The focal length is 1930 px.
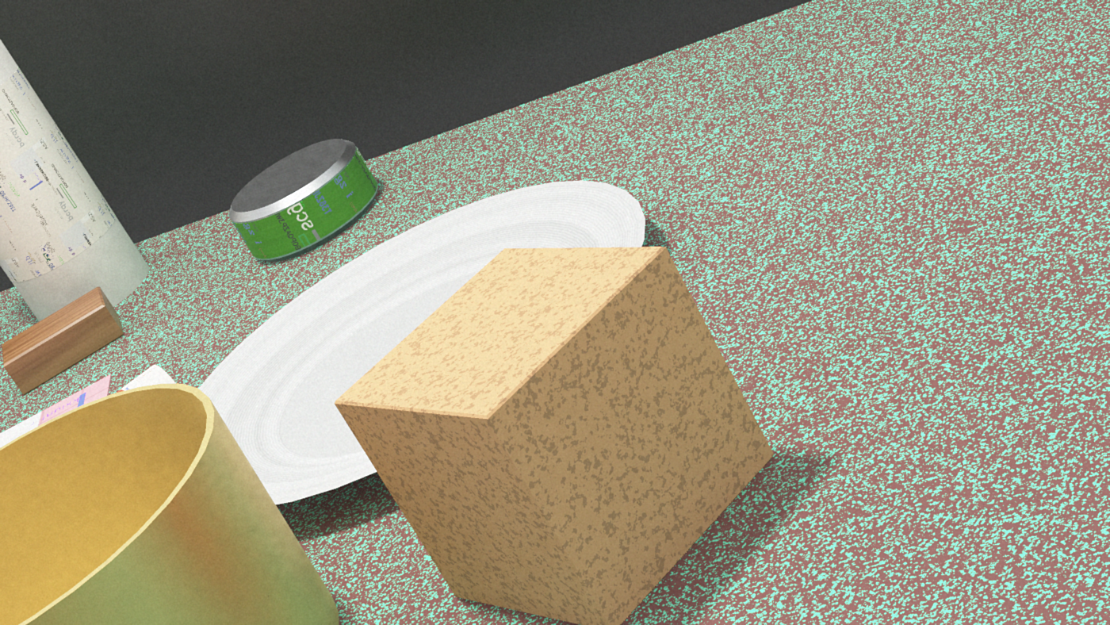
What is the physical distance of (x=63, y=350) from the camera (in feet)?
3.700

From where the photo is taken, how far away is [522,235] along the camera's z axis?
3.088 ft

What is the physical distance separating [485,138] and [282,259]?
0.138m

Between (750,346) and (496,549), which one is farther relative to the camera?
(750,346)

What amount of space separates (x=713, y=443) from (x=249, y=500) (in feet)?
0.546

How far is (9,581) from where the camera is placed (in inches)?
30.53

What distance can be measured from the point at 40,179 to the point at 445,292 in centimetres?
34.3

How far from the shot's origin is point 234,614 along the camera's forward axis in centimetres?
65.9

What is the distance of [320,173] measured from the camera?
3.608 feet

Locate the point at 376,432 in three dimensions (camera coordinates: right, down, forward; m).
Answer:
(-0.061, 0.041, 0.656)

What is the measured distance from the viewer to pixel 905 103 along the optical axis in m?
0.884

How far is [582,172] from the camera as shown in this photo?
3.300 ft

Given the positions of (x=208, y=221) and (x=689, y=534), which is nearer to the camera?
(x=689, y=534)

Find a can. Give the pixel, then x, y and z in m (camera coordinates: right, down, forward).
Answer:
[304, 200], at (-0.142, -0.064, 1.090)

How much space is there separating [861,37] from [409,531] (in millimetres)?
381

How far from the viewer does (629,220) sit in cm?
87.3

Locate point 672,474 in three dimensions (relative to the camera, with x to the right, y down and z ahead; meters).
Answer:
(0.040, 0.054, 0.647)
